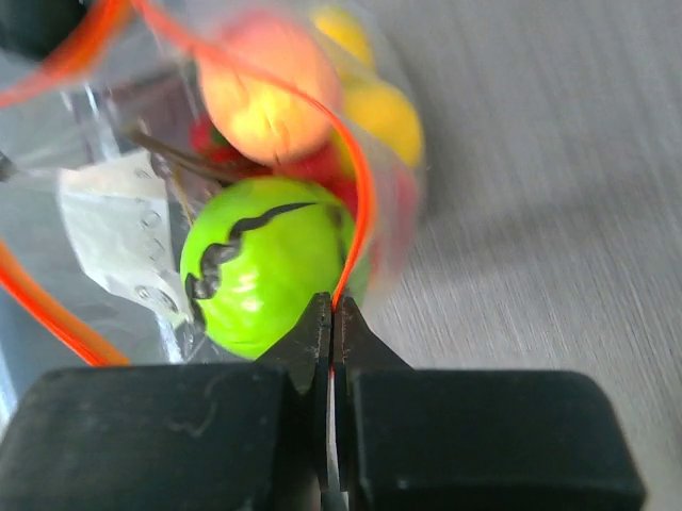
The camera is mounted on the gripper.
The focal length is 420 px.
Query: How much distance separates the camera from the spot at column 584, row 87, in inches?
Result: 11
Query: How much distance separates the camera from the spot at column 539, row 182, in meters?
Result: 0.30
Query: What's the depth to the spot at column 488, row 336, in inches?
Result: 13
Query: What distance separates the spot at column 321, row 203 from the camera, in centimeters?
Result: 17
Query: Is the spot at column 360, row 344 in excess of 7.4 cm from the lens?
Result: yes
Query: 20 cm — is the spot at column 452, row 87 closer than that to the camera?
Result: no
